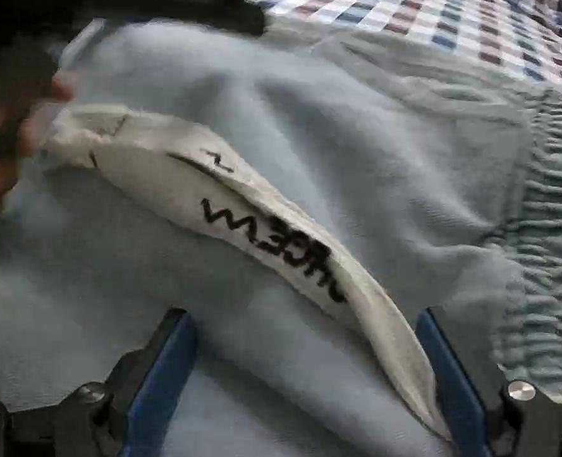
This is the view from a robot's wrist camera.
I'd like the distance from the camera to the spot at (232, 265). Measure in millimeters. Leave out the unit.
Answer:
116
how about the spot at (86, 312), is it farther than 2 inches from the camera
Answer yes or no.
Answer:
Yes.
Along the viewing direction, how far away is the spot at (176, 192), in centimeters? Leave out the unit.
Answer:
12.2
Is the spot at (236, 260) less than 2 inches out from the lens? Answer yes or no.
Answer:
No.
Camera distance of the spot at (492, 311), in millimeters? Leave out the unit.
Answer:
103
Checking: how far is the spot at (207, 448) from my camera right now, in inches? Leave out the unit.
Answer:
3.5
